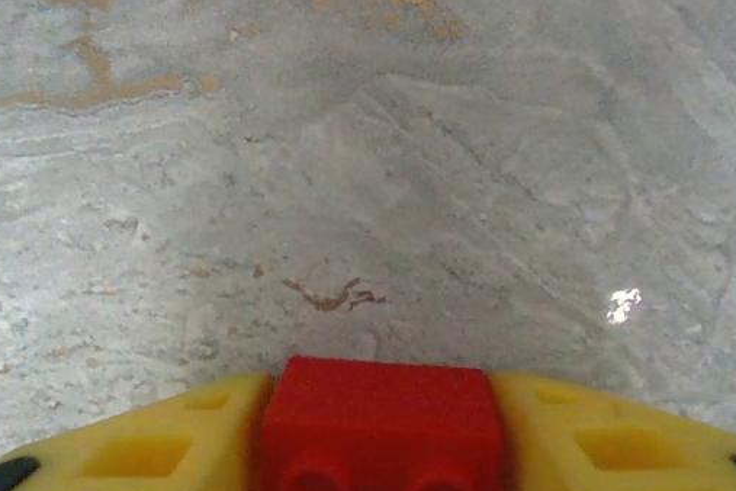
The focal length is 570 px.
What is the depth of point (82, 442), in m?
0.068
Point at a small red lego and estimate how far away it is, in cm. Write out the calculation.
Pixel: (370, 445)
Edge pixels: (260, 444), (503, 444)
Size in the image = 503 - 260 = 243 px
Actual size: about 3.2 cm
Depth = focal length * actual size / size in the image = 570 * 3.2 / 243 = 7.5 cm
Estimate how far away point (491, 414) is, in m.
0.078
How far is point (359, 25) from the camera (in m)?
0.085
